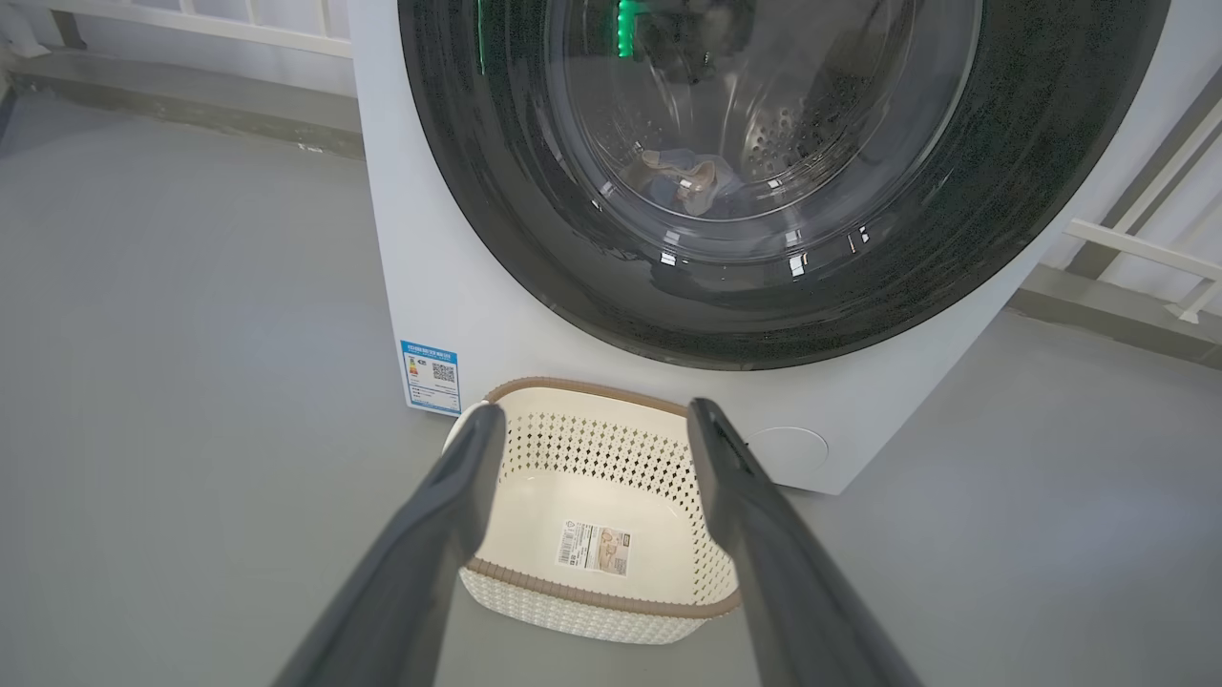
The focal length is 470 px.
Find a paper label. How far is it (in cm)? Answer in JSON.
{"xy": [596, 547], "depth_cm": 50.0}
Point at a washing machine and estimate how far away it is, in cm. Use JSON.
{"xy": [727, 201], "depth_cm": 38.8}
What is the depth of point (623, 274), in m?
0.397
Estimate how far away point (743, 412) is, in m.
0.518
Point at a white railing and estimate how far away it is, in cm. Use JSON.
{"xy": [252, 31], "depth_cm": 89.5}
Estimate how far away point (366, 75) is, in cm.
35.3
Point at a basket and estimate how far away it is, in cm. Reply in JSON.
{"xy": [596, 480], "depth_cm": 56.5}
